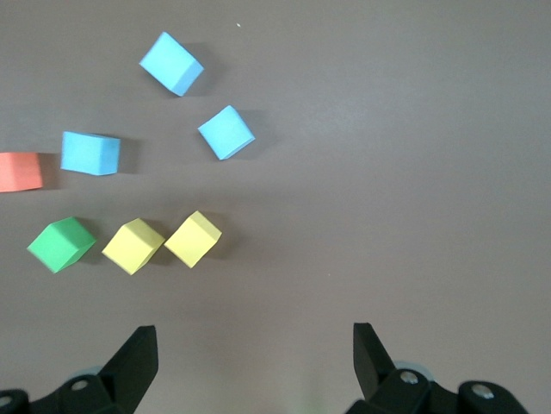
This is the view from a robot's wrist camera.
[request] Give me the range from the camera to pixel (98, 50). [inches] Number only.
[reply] 21.7
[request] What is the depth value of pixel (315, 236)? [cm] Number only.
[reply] 59.9
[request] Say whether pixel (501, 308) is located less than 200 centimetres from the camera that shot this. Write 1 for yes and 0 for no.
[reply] 1
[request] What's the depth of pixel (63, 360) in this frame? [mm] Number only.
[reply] 650
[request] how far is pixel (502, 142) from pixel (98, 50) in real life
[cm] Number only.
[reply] 69.9
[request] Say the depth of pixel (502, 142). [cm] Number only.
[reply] 56.4
